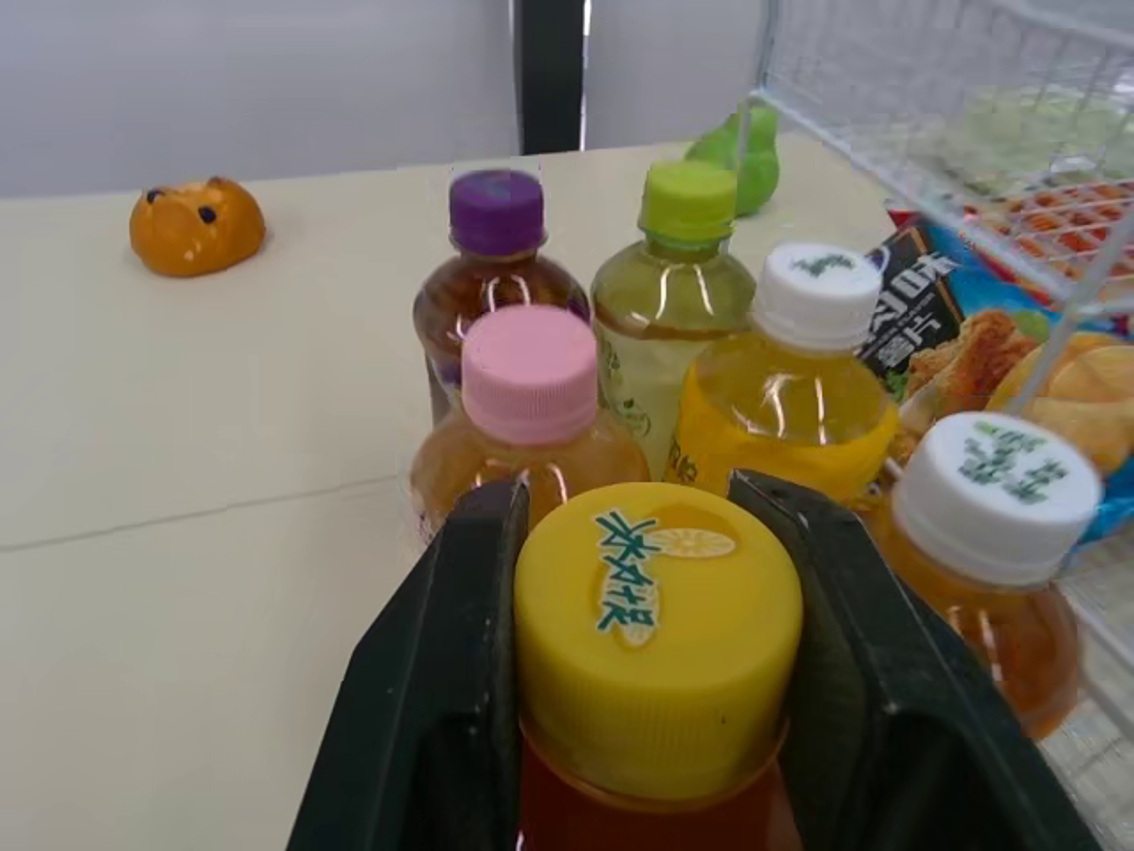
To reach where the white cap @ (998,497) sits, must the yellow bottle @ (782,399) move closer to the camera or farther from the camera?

Closer

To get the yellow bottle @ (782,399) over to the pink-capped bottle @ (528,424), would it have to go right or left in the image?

Left

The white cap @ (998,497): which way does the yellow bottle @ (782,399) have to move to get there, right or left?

Right

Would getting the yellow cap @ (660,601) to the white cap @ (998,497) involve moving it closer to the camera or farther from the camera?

Farther

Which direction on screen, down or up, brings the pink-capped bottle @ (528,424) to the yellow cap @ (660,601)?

Down

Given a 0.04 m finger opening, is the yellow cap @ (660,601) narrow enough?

Yep

